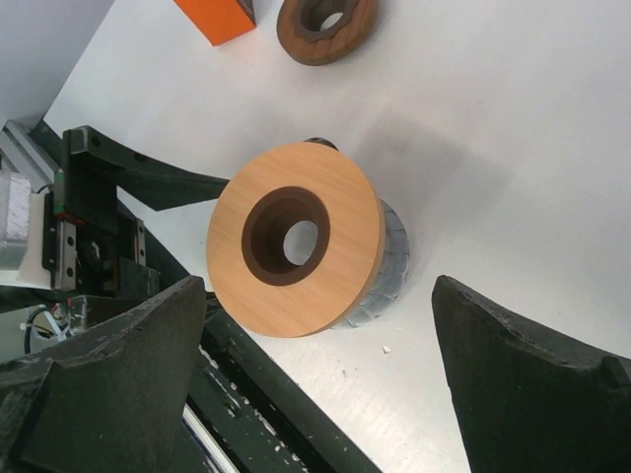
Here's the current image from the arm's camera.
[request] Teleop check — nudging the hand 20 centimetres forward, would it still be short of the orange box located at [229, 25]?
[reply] Yes.
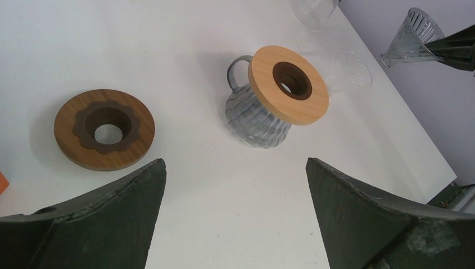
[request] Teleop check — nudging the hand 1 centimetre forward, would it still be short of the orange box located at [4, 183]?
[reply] Yes.
